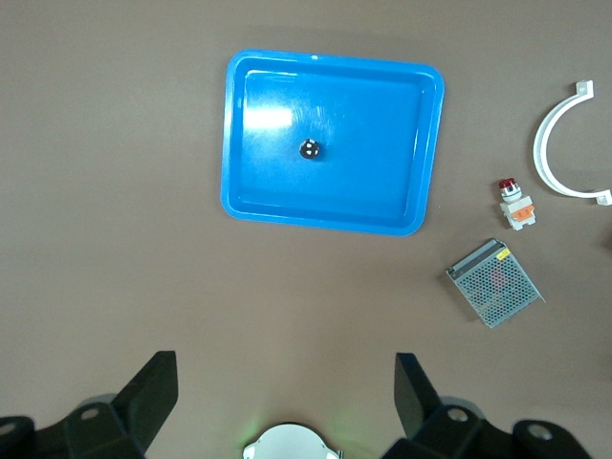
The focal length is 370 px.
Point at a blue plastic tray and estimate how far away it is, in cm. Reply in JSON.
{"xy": [430, 143], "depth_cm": 57.8}
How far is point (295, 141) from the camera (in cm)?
61.2
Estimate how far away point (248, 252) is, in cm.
65.5
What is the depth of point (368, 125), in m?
0.601
